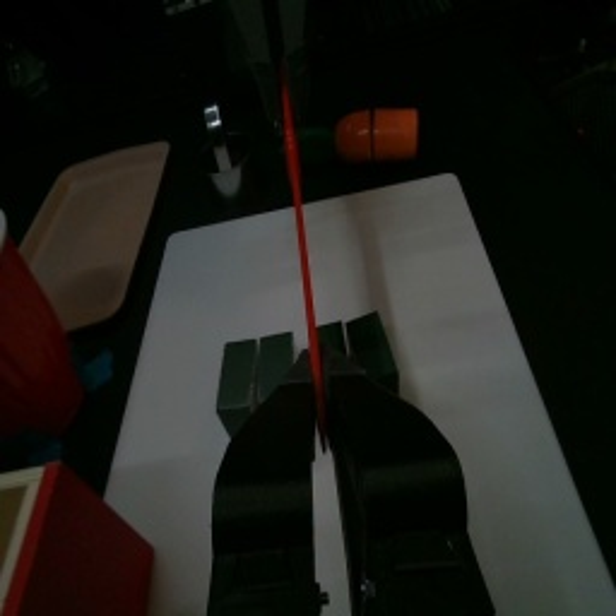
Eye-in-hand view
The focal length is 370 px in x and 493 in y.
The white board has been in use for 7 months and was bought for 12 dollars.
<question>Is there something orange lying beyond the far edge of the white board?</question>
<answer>Yes, a rounded orange object lies just past the board's far edge.</answer>
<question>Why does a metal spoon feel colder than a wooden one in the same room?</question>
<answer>Metal conducts heat away from your hand faster than wood does.</answer>
<question>I'd like the distance from the camera to point (x=530, y=573). A rough figure will do.</question>
<answer>About 6 inches from the camera.</answer>
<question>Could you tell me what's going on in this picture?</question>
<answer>In a dimly lit scene, a dark gripper holds a thin red blade-like object over a white board with green blocks on it. A pale tray, red items on the left and an orange object surround the board on a dark surface.</answer>
<question>Distance of the white cutting board at (x=446, y=289) from camera < 16 inches?</question>
<answer>Yes.</answer>
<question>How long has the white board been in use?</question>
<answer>7 months</answer>
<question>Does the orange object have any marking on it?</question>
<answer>Yes, a dark band runs around it.</answer>
